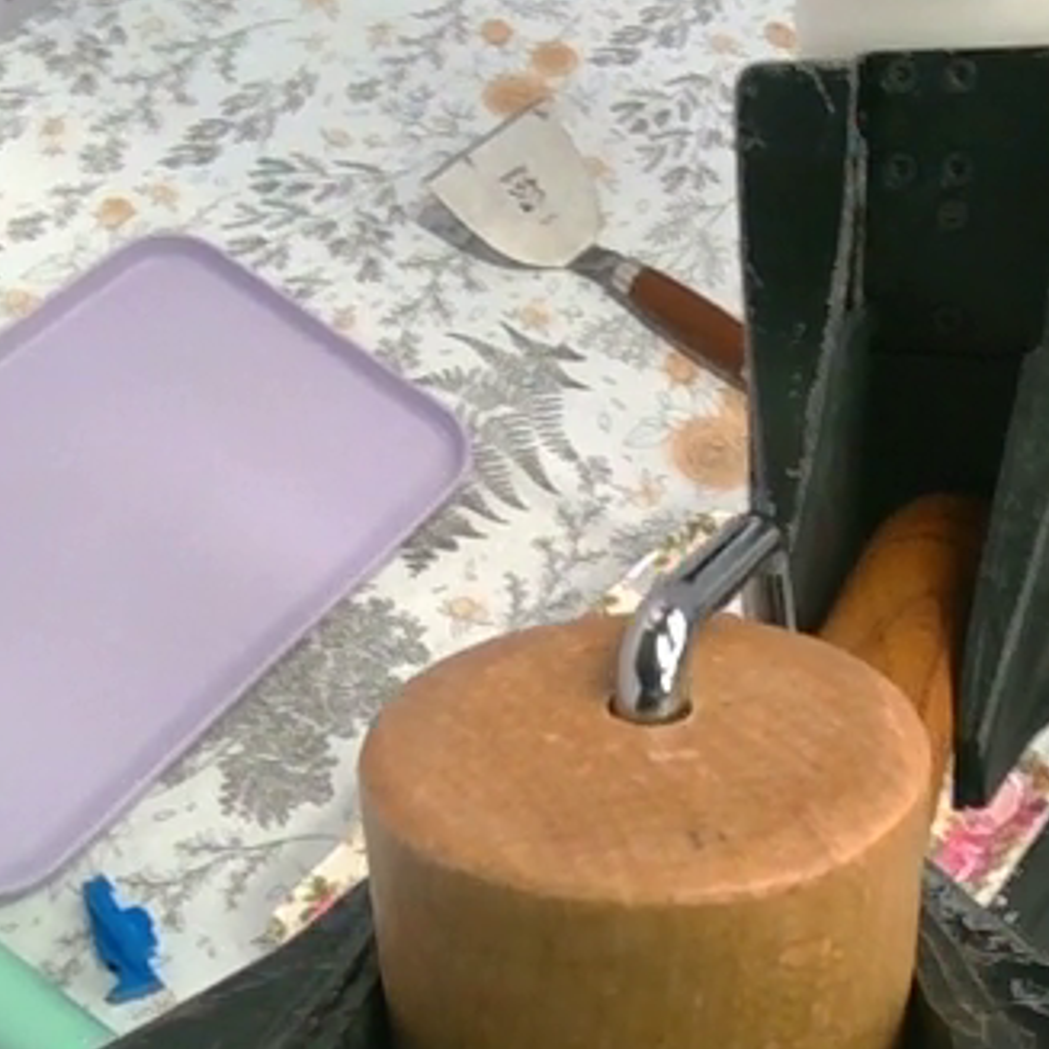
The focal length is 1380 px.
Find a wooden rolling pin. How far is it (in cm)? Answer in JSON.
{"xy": [643, 877], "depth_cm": 8.3}
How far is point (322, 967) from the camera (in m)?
0.10
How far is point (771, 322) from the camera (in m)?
0.23
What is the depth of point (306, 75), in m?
0.77
